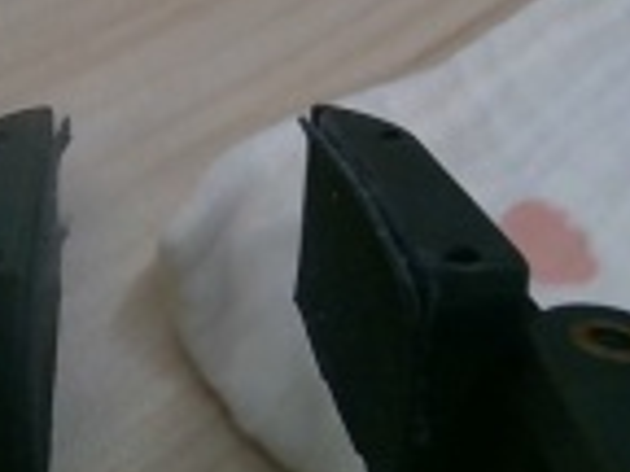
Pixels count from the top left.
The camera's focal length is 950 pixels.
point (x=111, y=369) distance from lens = 113 millimetres
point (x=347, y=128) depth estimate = 96 millimetres
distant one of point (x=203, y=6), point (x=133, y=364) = point (x=203, y=6)
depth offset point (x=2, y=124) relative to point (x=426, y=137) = -58 millimetres
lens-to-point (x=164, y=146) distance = 131 millimetres
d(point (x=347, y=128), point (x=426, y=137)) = 58 millimetres
